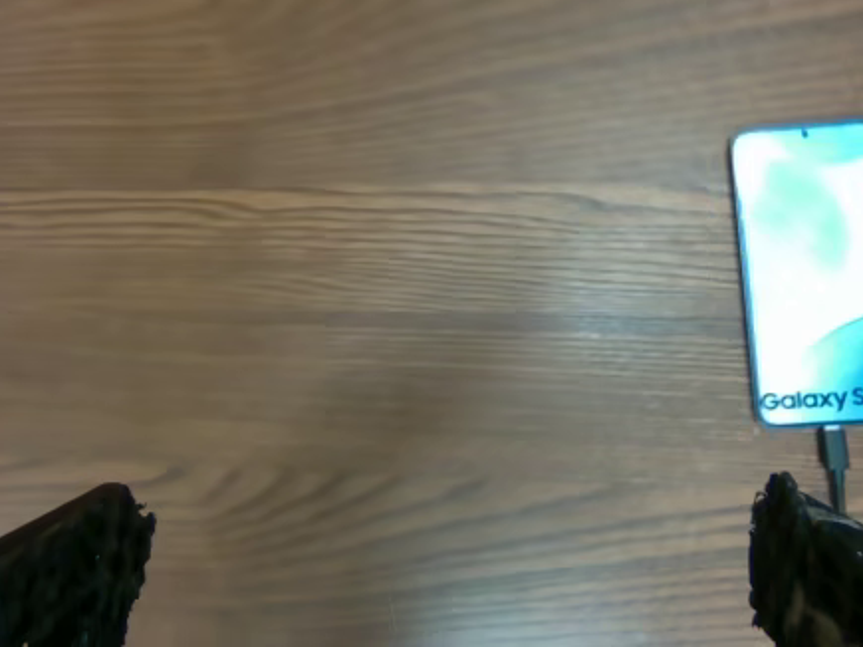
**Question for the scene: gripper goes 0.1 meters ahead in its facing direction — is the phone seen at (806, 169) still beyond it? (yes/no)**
Yes

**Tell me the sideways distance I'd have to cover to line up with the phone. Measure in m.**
0.187 right

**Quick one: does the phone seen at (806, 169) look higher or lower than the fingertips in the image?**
Higher

